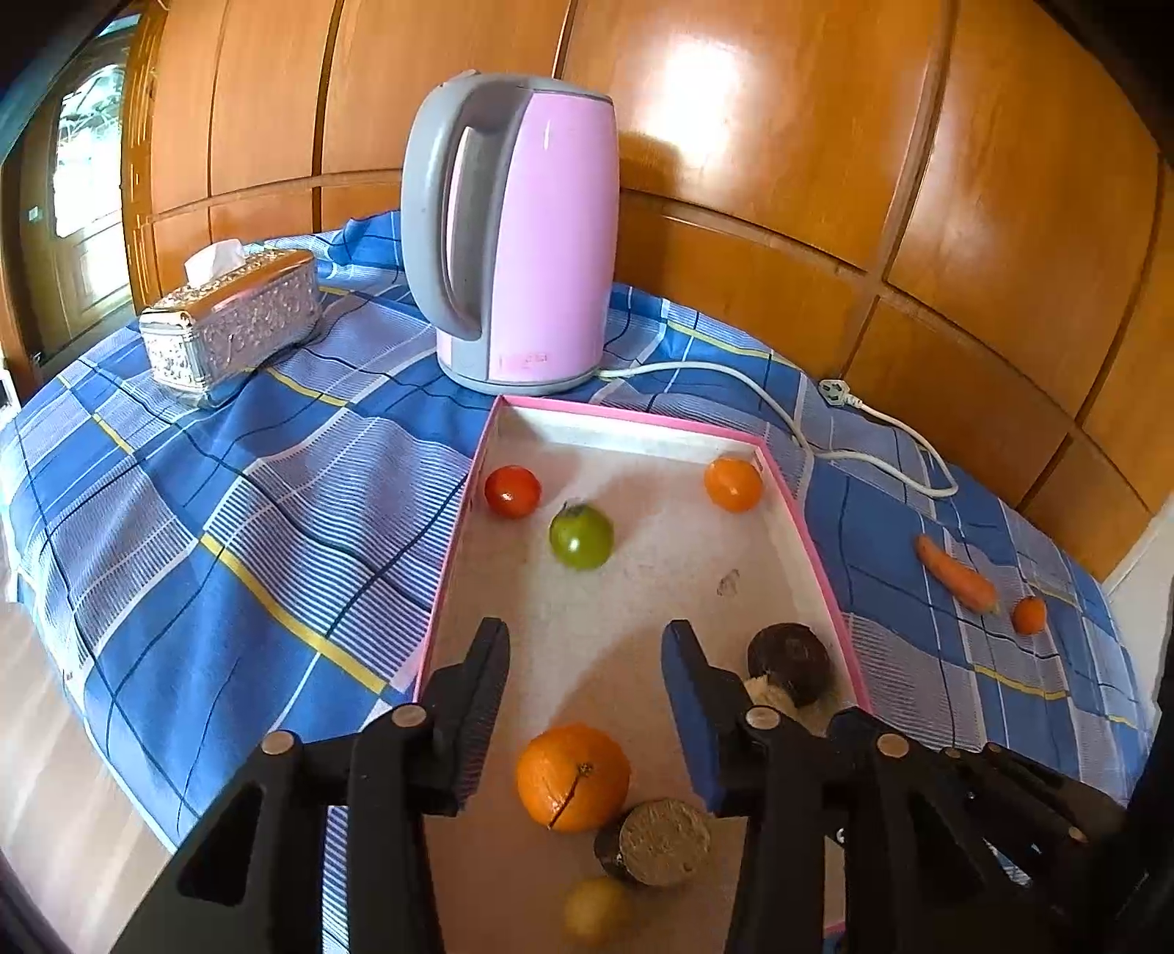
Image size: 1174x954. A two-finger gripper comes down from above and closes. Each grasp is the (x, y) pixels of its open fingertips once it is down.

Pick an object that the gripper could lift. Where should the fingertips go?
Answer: [[513, 561], [638, 546]]

